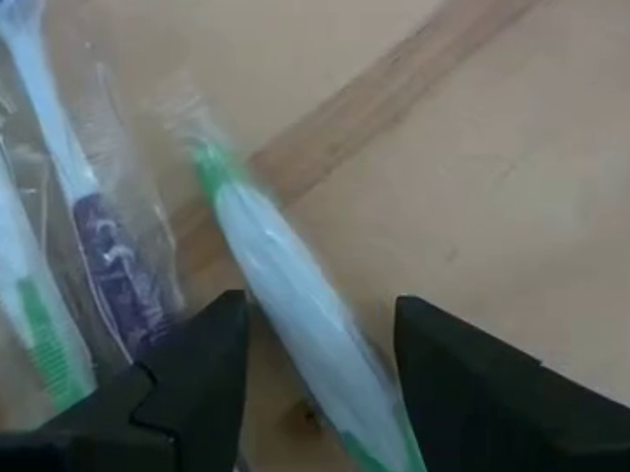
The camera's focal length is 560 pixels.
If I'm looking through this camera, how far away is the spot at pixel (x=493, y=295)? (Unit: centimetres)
It's roughly 11.1 centimetres from the lens.
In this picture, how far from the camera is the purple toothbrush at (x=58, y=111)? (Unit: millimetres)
Approximately 96 millimetres.
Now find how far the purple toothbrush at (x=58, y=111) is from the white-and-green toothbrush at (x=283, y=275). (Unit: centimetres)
About 5.0 centimetres.
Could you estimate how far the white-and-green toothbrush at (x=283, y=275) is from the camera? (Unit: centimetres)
Roughly 10.1 centimetres from the viewpoint.
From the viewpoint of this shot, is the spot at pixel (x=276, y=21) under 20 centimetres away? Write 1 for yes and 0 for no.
1
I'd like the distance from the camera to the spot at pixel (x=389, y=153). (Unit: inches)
4.3 inches or so.
